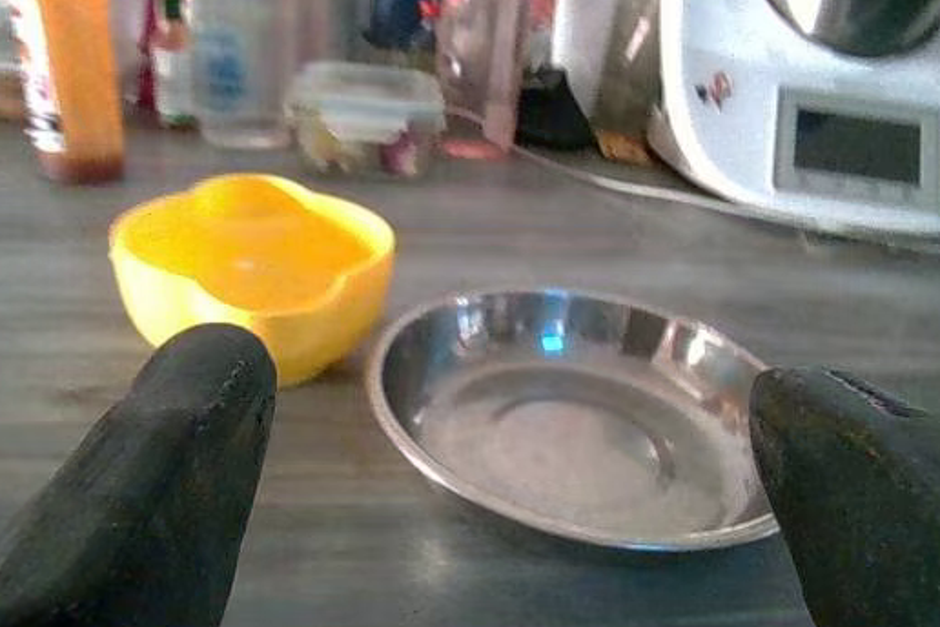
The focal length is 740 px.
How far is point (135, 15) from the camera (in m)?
0.571
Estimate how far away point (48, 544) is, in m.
0.058
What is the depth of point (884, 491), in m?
0.071
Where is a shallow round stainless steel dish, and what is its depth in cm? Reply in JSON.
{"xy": [578, 420], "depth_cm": 28.5}
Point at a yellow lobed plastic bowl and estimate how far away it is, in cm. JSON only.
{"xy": [252, 267], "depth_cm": 32.4}
